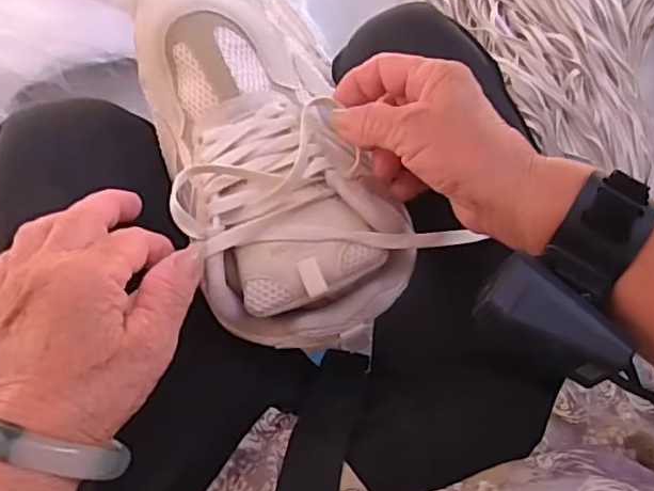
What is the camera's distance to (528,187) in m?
0.27

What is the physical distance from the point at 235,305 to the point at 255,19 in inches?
6.80

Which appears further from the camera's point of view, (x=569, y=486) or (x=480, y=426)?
(x=480, y=426)

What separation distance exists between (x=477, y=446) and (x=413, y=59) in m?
0.20

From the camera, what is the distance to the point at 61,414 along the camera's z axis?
0.841ft

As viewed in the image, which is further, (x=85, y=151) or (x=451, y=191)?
(x=85, y=151)

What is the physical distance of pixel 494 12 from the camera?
780 millimetres

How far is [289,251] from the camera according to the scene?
0.34 m

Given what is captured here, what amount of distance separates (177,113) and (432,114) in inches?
6.24

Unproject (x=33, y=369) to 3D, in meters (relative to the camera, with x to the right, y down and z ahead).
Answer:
(-0.112, 0.050, 0.264)

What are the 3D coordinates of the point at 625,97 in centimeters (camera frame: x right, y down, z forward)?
(39.6, -19.7, 76.3)

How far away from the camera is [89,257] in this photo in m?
0.28

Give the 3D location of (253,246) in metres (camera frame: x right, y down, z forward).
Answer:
(-0.036, 0.001, 0.340)

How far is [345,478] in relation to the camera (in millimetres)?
291

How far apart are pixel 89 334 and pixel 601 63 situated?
713mm

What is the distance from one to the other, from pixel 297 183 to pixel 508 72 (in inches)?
20.24

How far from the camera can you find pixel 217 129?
1.186 feet

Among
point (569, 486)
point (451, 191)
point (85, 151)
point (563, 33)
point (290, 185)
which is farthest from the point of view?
point (563, 33)

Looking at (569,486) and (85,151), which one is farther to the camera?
(85,151)

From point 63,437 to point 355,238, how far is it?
162mm

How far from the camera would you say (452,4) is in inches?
32.28

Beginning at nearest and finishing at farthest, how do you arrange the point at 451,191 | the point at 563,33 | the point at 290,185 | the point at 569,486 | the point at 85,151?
the point at 569,486 → the point at 451,191 → the point at 290,185 → the point at 85,151 → the point at 563,33

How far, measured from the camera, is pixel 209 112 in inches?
14.31
